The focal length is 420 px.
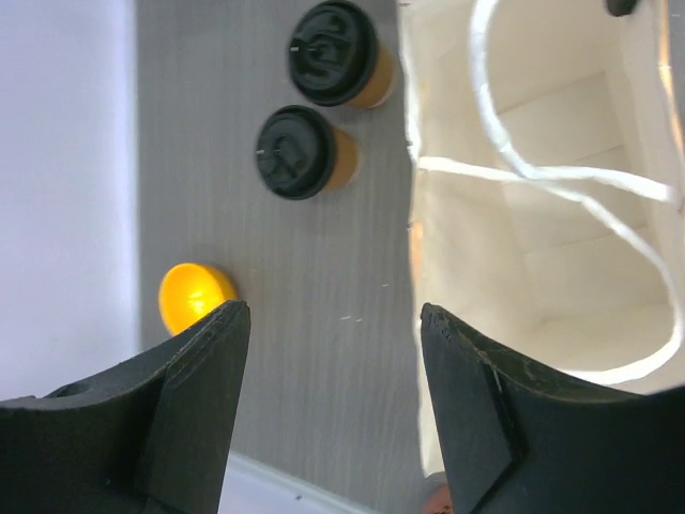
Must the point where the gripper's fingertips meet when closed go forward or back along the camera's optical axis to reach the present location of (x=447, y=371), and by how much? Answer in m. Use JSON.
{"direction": "back", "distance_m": 0.036}

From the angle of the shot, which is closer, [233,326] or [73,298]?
[233,326]

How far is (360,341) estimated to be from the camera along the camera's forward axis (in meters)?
0.503

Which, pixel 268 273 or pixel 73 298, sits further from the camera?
pixel 73 298

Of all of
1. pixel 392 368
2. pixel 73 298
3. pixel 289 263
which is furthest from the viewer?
pixel 73 298

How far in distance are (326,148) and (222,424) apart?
12.10 inches

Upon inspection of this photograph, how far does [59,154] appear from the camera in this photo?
57.6 centimetres

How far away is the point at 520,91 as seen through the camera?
392mm

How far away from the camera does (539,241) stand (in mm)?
402

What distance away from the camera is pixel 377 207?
47.3 cm

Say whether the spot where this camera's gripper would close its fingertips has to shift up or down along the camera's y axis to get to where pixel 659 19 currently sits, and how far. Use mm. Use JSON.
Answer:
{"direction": "up", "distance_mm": 104}

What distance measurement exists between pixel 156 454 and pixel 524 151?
408 millimetres

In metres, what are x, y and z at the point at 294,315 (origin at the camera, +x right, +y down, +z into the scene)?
(-0.063, 0.072, 0.542)

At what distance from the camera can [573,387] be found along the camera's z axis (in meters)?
0.074

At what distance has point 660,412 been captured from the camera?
0.043 meters

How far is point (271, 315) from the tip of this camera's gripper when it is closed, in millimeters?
424

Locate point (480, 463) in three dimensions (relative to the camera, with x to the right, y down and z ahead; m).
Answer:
(0.029, 0.043, 0.089)

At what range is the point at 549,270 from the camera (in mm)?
402

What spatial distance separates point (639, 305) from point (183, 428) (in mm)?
413

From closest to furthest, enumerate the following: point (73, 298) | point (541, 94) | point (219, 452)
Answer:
point (219, 452)
point (541, 94)
point (73, 298)

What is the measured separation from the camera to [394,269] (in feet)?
1.553

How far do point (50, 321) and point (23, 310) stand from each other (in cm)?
4.2

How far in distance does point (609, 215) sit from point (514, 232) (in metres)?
0.082

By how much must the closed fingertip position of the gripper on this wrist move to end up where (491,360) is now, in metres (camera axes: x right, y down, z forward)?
(0.036, 0.004, -0.058)

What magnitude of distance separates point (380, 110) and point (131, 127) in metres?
0.408

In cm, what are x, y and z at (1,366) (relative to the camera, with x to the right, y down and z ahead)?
(-45.4, 14.3, 55.2)

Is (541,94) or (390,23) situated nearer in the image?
(541,94)
